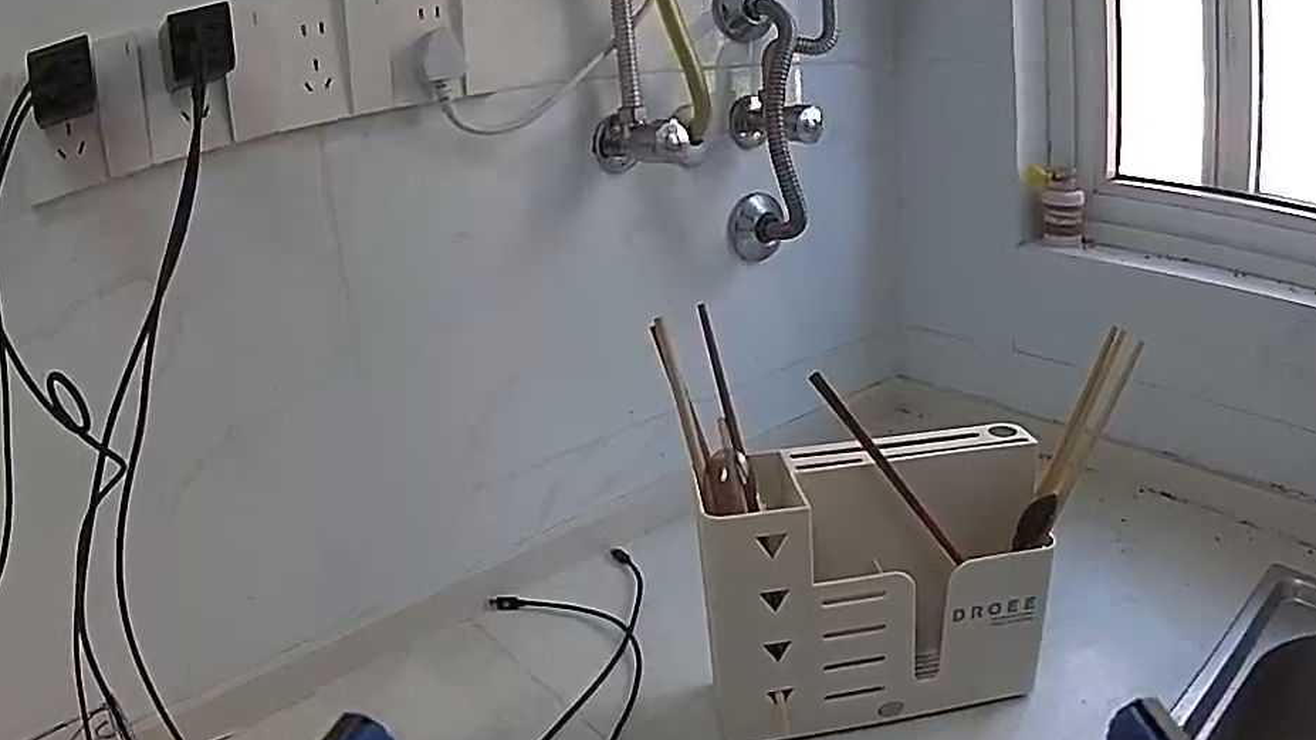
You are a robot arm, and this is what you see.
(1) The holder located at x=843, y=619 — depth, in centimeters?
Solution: ~50.1 centimeters
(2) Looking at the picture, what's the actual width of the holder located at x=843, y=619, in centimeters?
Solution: ~21.0 centimeters
